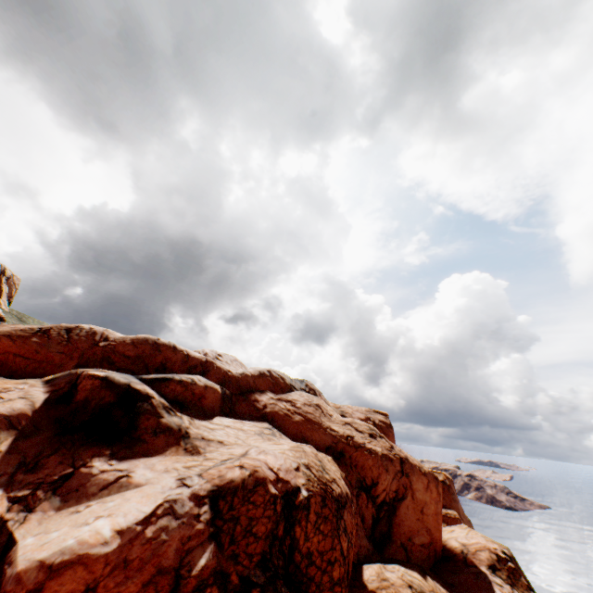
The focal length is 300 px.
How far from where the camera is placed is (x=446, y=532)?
3494cm

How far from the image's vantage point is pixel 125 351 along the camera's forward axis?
26.5 meters

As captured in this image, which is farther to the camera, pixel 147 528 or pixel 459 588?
pixel 459 588

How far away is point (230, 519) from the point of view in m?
13.9

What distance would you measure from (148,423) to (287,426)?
13.1 metres

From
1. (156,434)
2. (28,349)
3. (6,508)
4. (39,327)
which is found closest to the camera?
(6,508)

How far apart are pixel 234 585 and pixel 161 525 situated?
384 centimetres

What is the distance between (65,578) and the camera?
9.84 metres

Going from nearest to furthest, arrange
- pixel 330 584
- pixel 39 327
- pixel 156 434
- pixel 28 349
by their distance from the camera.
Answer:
1. pixel 330 584
2. pixel 156 434
3. pixel 28 349
4. pixel 39 327

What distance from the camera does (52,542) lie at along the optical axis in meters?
11.0

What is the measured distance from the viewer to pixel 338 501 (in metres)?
17.6

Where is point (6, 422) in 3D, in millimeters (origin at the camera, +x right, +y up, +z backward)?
(-15453, -6728, -15773)

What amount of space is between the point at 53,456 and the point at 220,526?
10044 millimetres

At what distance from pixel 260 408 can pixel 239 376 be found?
165 inches

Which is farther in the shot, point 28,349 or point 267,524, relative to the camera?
point 28,349

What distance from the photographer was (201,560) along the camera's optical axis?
1210 centimetres

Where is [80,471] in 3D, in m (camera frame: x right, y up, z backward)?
(-11.25, -9.08, -15.42)

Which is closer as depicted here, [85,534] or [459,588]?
[85,534]

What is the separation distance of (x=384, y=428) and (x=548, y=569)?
6451 cm

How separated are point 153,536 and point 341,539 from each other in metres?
10.2

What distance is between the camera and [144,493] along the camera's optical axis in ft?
46.0

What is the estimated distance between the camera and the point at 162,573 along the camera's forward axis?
11.6 metres

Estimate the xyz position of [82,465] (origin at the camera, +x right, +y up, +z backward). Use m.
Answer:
(-11.36, -8.99, -15.77)
